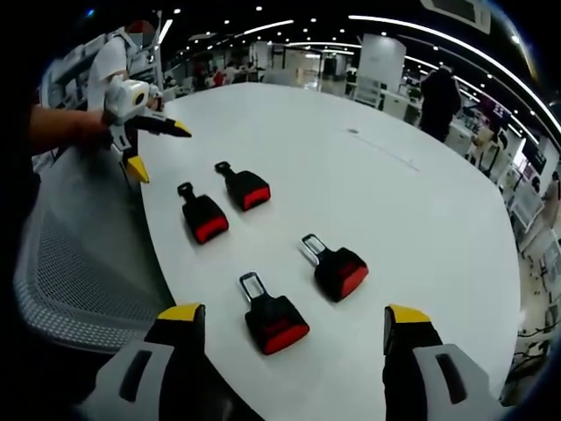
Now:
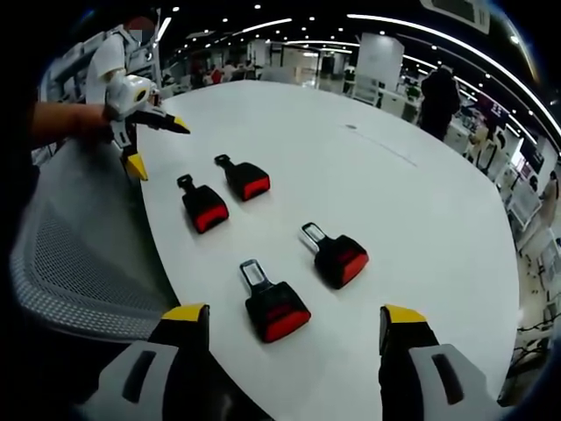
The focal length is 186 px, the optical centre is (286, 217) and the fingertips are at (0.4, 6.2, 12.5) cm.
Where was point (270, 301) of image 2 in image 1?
[269, 315]
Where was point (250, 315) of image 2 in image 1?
[250, 328]
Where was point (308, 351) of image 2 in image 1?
[306, 361]
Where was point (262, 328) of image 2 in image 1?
[262, 341]
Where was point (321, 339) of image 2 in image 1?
[319, 351]
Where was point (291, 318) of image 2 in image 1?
[290, 332]
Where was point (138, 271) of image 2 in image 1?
[137, 275]
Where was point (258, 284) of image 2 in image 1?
[257, 297]
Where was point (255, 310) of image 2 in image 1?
[255, 324]
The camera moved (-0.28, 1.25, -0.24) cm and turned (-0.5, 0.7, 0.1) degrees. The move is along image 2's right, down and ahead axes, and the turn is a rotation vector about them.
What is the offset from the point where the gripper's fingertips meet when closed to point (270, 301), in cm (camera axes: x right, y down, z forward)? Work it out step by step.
In image 1: (269, 315)
Lens distortion: too large to triangulate
Estimated depth ~ 16.2 cm
Right of the camera ~ -1.5 cm
Down from the camera ~ 7.9 cm
From the fingertips = (right, down, depth) - fingertips = (-1.5, 7.9, 16.2) - (0.4, 6.2, 12.5) = (-1.9, 1.7, 3.7) cm
Between the fingers? no
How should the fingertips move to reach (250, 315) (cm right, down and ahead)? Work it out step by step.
In image 1: (250, 328)
Lens distortion: too large to triangulate
Estimated depth ~ 16.5 cm
Right of the camera ~ -3.6 cm
Down from the camera ~ 9.7 cm
From the fingertips = (right, down, depth) - fingertips = (-3.6, 9.7, 16.5) - (0.4, 6.2, 12.5) = (-4.0, 3.5, 4.0) cm
Between the fingers? no
